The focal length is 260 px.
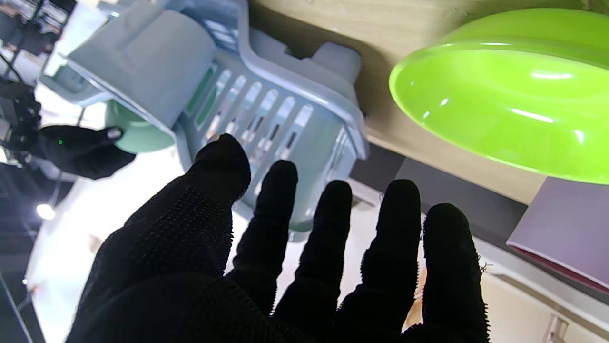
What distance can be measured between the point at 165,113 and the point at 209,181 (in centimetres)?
20.3

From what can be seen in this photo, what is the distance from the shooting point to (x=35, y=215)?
3.19 m

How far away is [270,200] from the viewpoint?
130 mm

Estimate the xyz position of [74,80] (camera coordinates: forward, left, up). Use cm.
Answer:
(34.3, 29.5, 12.8)

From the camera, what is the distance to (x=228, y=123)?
0.27 metres

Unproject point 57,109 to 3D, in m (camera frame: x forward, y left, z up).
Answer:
(2.354, 2.188, 0.613)

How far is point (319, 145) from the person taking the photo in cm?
25.4

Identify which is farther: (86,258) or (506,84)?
(86,258)

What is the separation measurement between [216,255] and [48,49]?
382.7cm

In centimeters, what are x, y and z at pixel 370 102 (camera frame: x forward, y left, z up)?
(37.2, -10.6, 10.6)

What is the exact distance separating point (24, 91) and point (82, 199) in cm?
91.4

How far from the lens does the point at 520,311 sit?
0.43 meters

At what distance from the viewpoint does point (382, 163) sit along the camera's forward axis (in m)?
0.62

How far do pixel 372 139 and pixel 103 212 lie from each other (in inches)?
40.58

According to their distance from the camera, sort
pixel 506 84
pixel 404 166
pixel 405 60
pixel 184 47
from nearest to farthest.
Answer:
pixel 405 60 < pixel 506 84 < pixel 184 47 < pixel 404 166

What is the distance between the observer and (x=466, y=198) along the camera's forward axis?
0.52 meters

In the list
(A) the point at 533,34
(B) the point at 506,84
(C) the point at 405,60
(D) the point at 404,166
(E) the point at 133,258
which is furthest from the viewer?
(D) the point at 404,166

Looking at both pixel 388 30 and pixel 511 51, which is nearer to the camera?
pixel 511 51

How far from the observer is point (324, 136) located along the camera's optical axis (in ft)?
0.84

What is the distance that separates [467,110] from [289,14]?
0.609ft

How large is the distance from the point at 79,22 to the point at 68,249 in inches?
81.33

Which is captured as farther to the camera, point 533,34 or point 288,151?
point 288,151

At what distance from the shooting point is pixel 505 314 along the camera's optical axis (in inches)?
17.18
